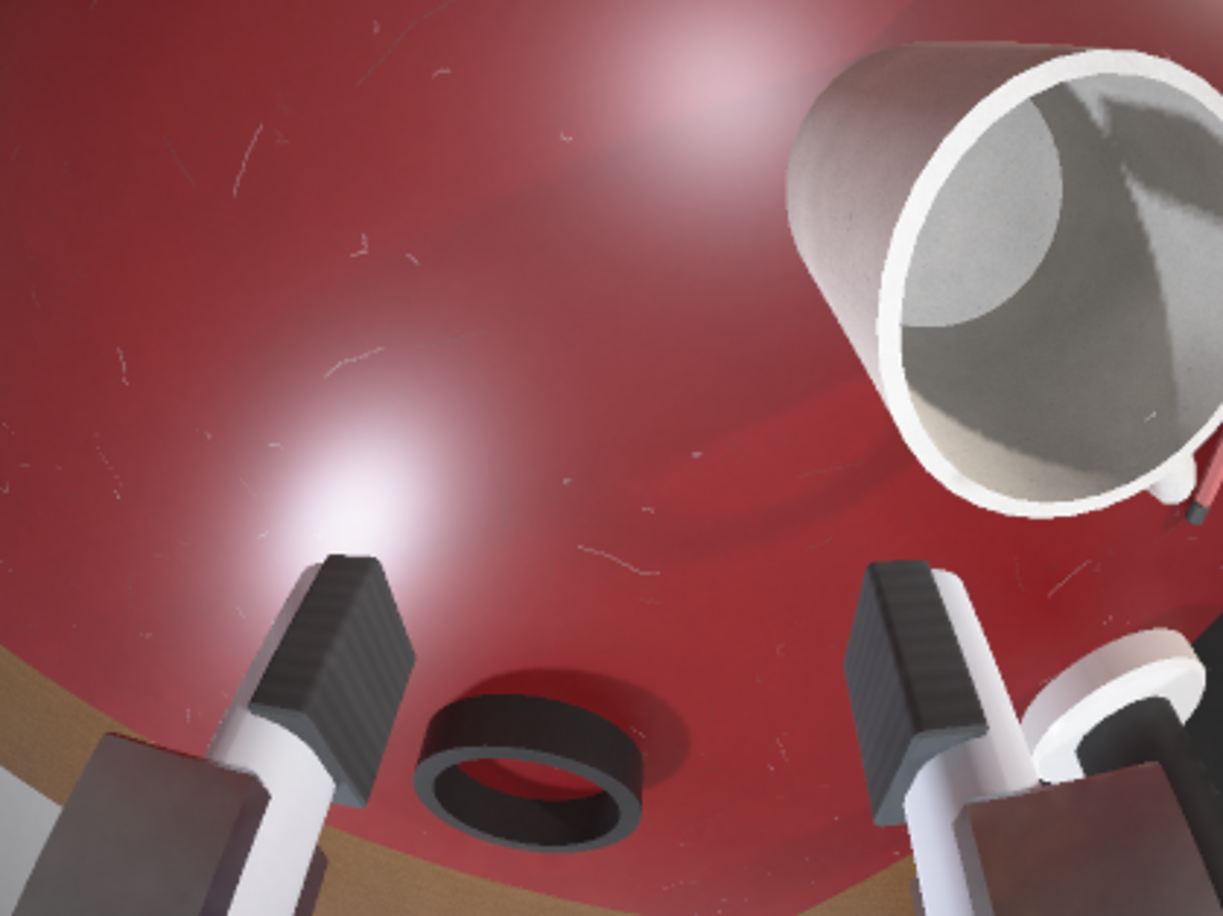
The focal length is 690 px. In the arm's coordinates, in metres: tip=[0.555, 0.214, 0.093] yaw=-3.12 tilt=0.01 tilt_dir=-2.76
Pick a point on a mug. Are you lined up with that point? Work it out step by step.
Mug: pixel (1040, 261)
Spot straight below the gripper: (644, 334)
Offset right in the image ≈ 0.099 m
Offset up in the image ≈ 0.023 m
Image right, in the arm's axes = (cos(yaw), sin(yaw)) = (cos(-3.12), sin(-3.12)) = (-1.000, -0.022)
Image up, in the arm's axes = (-sin(yaw), cos(yaw)) = (0.022, -1.000)
Move = offset right * image right + offset up * image up = 0.099 * (-1.000, -0.022) + 0.023 * (0.022, -1.000) = (-0.098, -0.025) m
New position = tip + move = (0.555, 0.214) + (-0.098, -0.025) = (0.457, 0.189) m
Length of the move = sqrt((-0.098)^2 + (-0.025)^2) = 0.101 m
Lined up (within 0.02 m)? 0.101 >= 0.02, so no
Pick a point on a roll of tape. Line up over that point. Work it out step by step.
Roll of tape: pixel (544, 742)
Spot straight below the gripper: (644, 334)
Offset right in the image ≈ -0.040 m
Offset up in the image ≈ -0.142 m
Image right, in the arm's axes = (cos(yaw), sin(yaw)) = (cos(-3.12), sin(-3.12)) = (-1.000, -0.022)
Image up, in the arm's axes = (-sin(yaw), cos(yaw)) = (0.022, -1.000)
Move = offset right * image right + offset up * image up = -0.040 * (-1.000, -0.022) + (-0.142) * (0.022, -1.000) = (0.037, 0.143) m
New position = tip + move = (0.555, 0.214) + (0.037, 0.143) = (0.592, 0.357) m
Length of the move = sqrt(0.037^2 + 0.143^2) = 0.148 m
Lined up before the move (within 0.02 m)? 0.148 >= 0.02, so no
